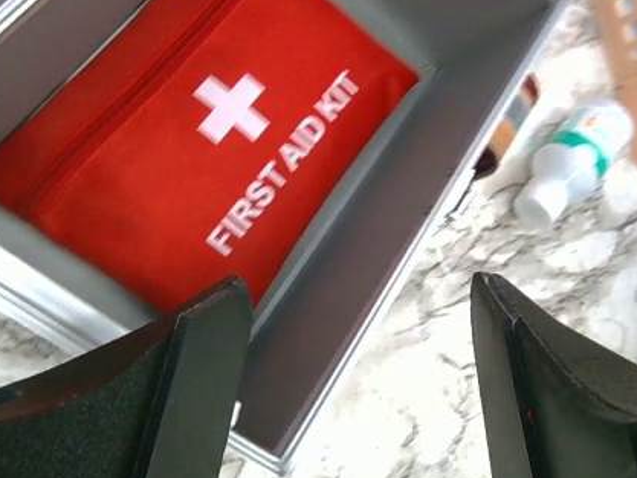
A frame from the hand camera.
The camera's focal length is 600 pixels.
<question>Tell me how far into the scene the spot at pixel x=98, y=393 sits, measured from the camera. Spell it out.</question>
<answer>Eight centimetres</answer>
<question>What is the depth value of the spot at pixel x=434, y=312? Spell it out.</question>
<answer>Thirty-seven centimetres</answer>
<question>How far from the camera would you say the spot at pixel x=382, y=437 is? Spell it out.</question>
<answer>Thirty-five centimetres</answer>
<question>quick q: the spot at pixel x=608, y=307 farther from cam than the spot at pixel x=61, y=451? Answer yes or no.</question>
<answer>Yes</answer>
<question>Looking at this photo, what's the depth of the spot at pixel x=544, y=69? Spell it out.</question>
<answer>Forty-two centimetres</answer>
